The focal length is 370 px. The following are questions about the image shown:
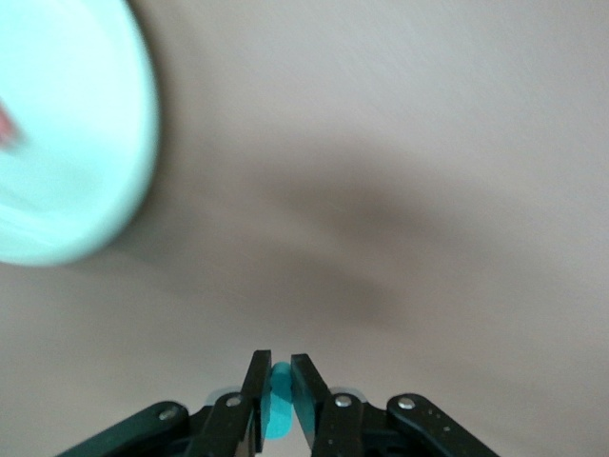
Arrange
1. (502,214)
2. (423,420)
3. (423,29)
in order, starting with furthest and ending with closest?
(502,214)
(423,29)
(423,420)

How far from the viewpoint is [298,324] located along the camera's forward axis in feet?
0.801

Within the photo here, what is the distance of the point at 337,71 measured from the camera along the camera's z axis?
0.628ft

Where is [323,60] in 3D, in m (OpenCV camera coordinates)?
(0.008, -0.089, 0.191)

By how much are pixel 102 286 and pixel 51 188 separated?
0.073 m

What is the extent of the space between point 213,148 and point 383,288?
0.132 meters

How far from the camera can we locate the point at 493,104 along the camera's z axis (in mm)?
186

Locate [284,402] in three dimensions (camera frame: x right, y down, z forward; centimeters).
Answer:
(-0.9, 6.8, 14.7)

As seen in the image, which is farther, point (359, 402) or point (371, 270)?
point (371, 270)

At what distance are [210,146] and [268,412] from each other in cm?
14.5

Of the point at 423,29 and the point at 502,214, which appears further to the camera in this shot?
the point at 502,214

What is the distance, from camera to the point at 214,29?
0.193 m

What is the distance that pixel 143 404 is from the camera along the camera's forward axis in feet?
0.949

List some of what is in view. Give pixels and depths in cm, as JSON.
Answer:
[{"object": "teal letter", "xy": [278, 399], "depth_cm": 14.7}]

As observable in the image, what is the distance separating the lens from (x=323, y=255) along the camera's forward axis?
0.740ft

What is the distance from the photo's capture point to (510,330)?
22.3 cm

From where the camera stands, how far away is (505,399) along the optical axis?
0.786 ft

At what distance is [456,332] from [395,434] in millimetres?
147
